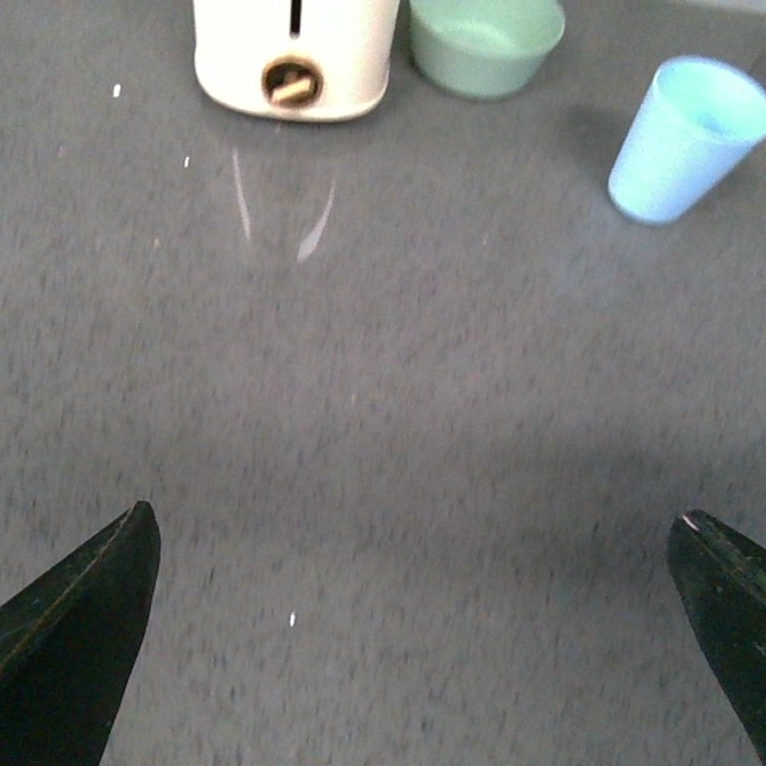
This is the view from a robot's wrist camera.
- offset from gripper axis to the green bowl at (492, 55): 9 centimeters to the right, then 5 centimeters up
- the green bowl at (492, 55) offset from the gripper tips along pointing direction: 43 centimeters
